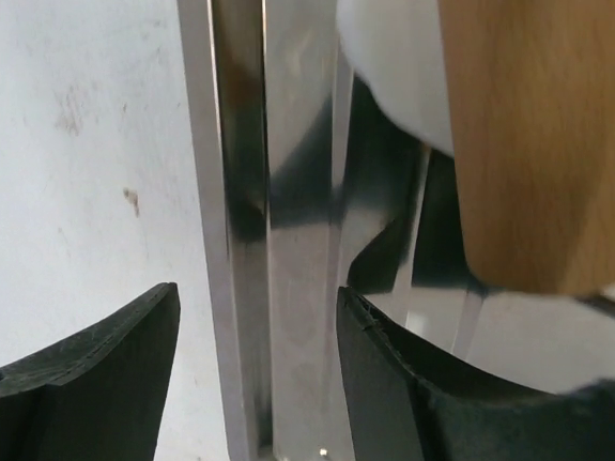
please estimate depth for point column 496, row 295 Around 137 millimetres.
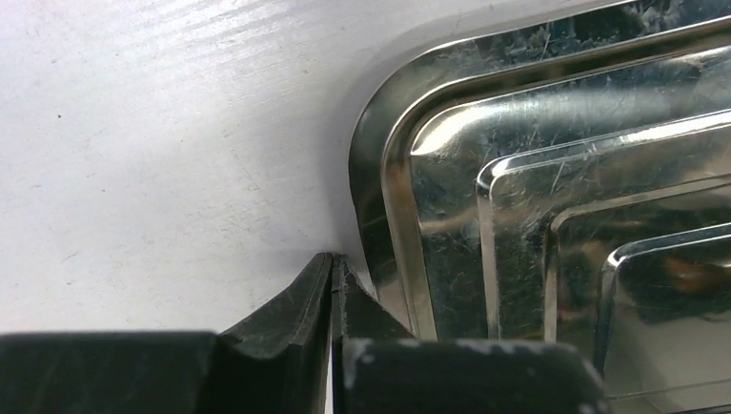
please estimate depth for point column 193, row 393 Around 30 millimetres.
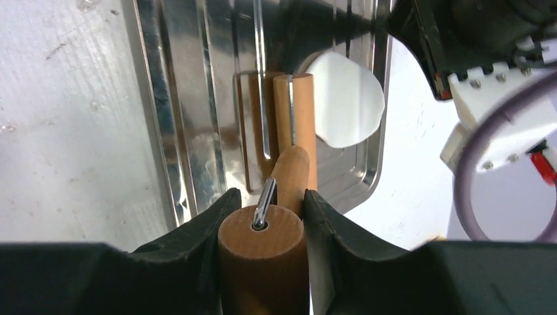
please estimate depth for point column 327, row 131 Around 273 millimetres.
